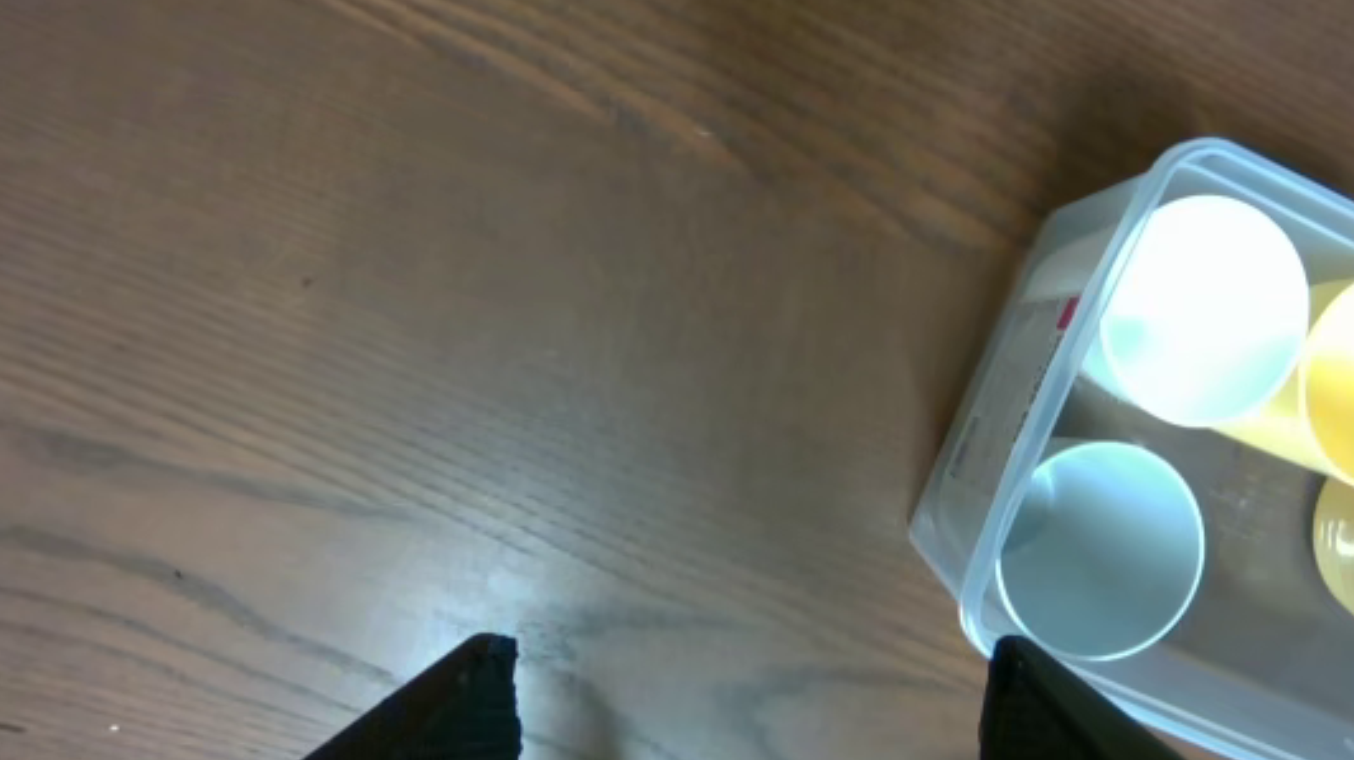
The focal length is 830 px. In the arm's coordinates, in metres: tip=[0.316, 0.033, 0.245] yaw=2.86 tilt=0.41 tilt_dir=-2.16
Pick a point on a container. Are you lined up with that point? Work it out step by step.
Container: at (1271, 679)
Where the gripper would land: (654, 425)
Error right in the image ≈ 0.296 m
Error up in the image ≈ -0.124 m
Image right, in the arm's axes = (cos(yaw), sin(yaw)) = (cos(2.86), sin(2.86)) = (-0.961, 0.278)
Image up, in the arm's axes = (-sin(yaw), cos(yaw)) = (-0.278, -0.961)
Move = error right × image right + error up × image up = 0.296 × (-0.961, 0.278) + (-0.124) × (-0.278, -0.961) = (-0.250, 0.201) m
Goal = tip + move = (0.316, 0.033) + (-0.250, 0.201) = (0.066, 0.234) m
Distance to move = √((-0.250)² + 0.201²) = 0.321 m
Lined up (within 0.02 m)? 0.321 ≥ 0.02, so no
